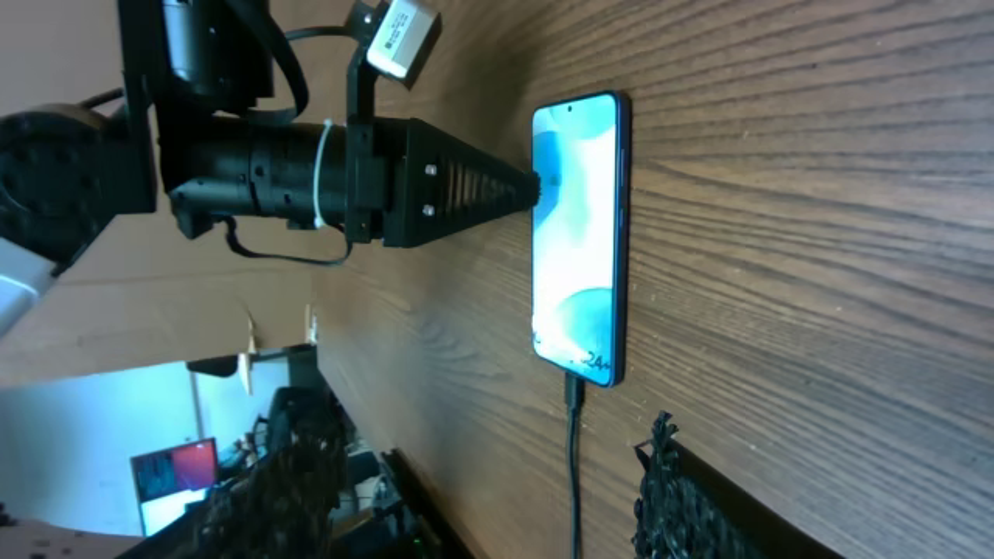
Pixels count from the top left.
1. Along the viewing direction, how far away is the phone?
27.1 cm
2. What length does the phone have?
15.5 cm
